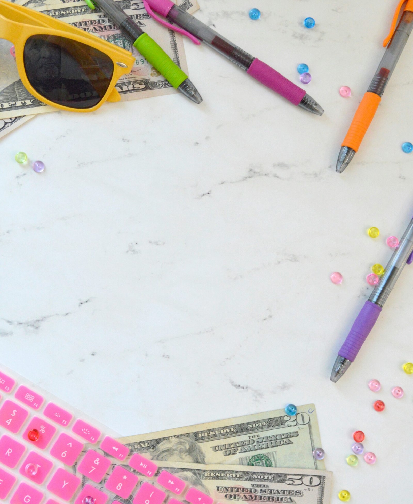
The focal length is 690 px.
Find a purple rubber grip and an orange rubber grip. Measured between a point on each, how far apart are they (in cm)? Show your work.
Purple rubber grip: pixel (360, 330), depth ≈ 41.6 cm
Orange rubber grip: pixel (361, 120), depth ≈ 42.3 cm
Offset in the image plane ≈ 12.8 cm
Depth offset = 42.3 - 41.6 = 0.7 cm
Straight-line distance = √(offset in the image plane² + depth offset²) = √(12.8² + 0.7²) = 12.8 cm
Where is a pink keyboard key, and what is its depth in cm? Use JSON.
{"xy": [36, 467], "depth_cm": 38.4}
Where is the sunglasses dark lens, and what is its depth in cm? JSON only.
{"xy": [67, 71], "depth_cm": 40.9}
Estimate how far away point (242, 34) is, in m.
0.43
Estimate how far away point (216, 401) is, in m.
0.41
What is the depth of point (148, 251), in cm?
41.9
